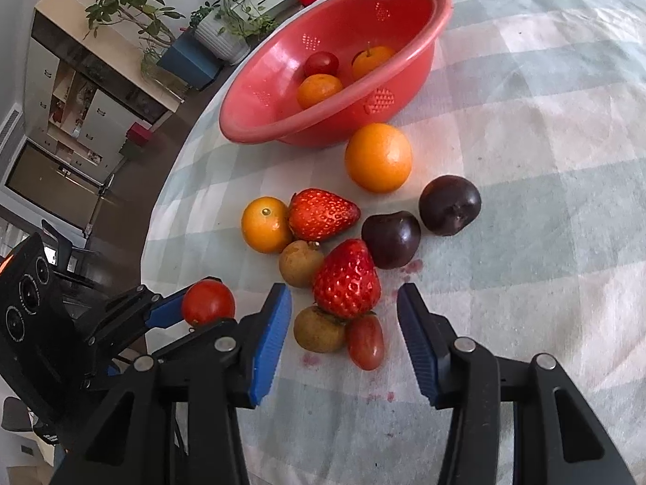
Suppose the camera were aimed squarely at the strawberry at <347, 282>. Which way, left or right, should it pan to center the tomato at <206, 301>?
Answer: left
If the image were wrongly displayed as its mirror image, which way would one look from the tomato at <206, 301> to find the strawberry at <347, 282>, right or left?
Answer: left
